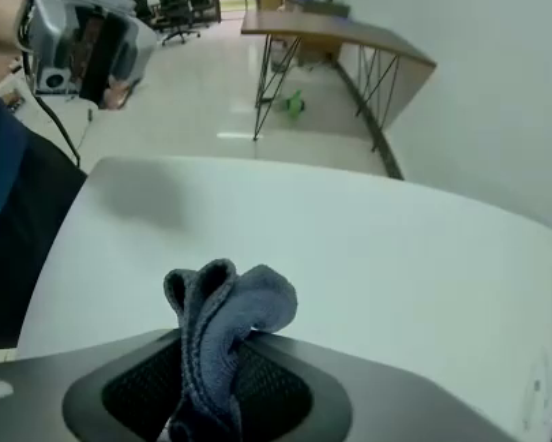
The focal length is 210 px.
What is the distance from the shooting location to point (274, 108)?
168.2cm

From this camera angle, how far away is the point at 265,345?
3.04 inches

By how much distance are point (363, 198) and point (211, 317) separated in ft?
0.87

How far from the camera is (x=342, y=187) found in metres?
0.29

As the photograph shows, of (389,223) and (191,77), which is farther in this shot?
(191,77)

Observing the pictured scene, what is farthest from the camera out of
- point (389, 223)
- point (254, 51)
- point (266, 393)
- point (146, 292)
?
point (254, 51)

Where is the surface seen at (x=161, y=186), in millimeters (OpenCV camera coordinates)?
(-159, -52, 258)

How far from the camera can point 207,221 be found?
24.2 cm

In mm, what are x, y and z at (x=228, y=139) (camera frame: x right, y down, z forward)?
(-328, -601, 1437)

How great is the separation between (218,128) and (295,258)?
151.8 cm

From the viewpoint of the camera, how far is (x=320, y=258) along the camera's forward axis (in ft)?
0.79

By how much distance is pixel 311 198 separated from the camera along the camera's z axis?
278 mm

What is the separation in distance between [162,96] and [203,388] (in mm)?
2260

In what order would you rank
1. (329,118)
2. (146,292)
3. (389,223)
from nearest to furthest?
(146,292)
(389,223)
(329,118)

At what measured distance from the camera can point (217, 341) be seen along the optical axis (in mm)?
78

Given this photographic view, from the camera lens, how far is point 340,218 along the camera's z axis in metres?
0.27

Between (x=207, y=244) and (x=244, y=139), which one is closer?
(x=207, y=244)

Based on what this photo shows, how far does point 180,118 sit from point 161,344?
1841 mm

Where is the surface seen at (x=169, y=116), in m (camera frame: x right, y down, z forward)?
(-0.851, -0.910, 1.485)

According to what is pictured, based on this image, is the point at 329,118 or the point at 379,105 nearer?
the point at 379,105

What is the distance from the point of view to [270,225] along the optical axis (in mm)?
252

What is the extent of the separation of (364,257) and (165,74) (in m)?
2.65

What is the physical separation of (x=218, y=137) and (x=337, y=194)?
4.535 ft
